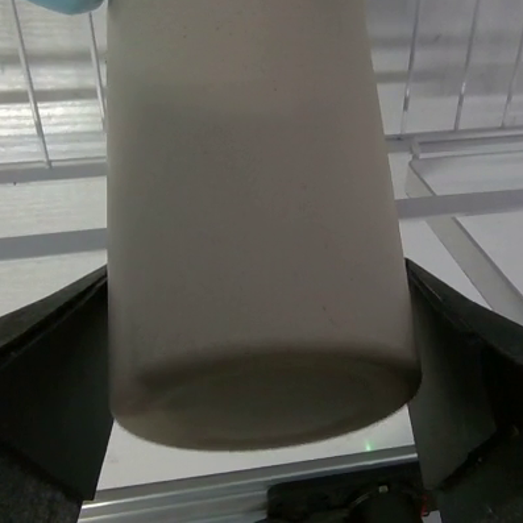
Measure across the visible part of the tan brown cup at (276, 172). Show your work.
True size ≈ 6.4 cm
Edge pixels: (109, 197), (386, 156)
Size in pixels = √((386 - 109)² + (197 - 156)²) = 280 px
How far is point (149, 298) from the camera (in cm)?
9.5
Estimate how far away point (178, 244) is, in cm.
9.7
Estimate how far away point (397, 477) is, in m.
0.449
